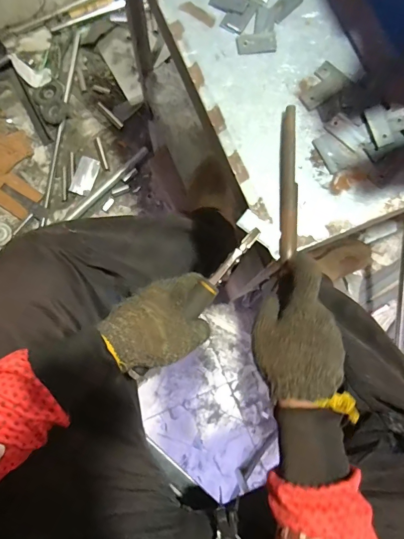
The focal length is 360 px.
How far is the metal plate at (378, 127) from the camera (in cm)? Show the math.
Endpoints: (372, 107), (384, 146)
Physical span ≈ 5.0 cm
Span in the image = √((384 − 372)² + (146 − 107)²) = 41 px
Depth = focal length × physical span / span in the image = 360 × 5.0 / 41 = 43.9 cm
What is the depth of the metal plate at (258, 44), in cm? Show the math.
Endpoints: (236, 45), (276, 41)
Physical span ≈ 5.1 cm
Span in the image = √((276 − 236)² + (45 − 41)²) = 40 px
Depth = focal length × physical span / span in the image = 360 × 5.1 / 40 = 45.9 cm
